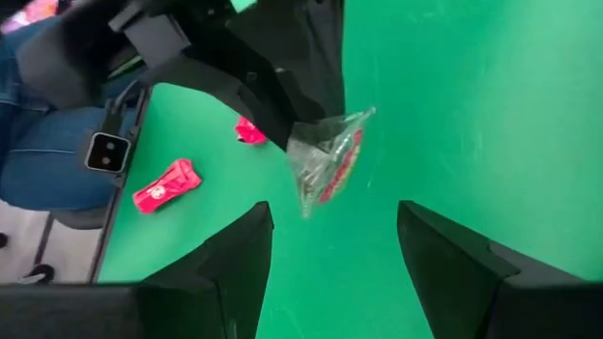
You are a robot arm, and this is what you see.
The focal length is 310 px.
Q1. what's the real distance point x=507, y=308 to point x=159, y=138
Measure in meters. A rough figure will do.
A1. 0.39 meters

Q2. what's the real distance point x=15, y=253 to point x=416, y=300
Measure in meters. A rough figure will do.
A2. 2.60 meters

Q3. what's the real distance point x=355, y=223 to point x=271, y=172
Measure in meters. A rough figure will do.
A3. 0.10 meters

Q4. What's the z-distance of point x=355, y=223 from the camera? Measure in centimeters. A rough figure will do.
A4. 26 centimeters

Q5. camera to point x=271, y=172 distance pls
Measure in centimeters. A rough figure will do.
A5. 31 centimeters

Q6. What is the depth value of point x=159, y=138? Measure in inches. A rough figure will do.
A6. 15 inches

